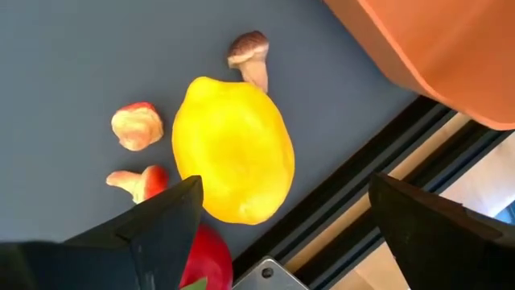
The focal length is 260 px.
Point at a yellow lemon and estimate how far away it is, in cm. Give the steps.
Pixel: (233, 149)
Opposite edges: (224, 221), (242, 81)
Span in pixels = sqrt((242 - 224)**2 + (221 - 81)**2) = 141 px
True span ~ 7.6 cm
Distance from the camera = focal length * true span / span in pixels = 260 * 7.6 / 141 = 14.0 cm
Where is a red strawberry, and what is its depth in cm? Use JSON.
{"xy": [204, 258], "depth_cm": 15.1}
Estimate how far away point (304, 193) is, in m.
0.206
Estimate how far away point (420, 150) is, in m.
0.209
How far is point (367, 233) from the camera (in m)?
0.217
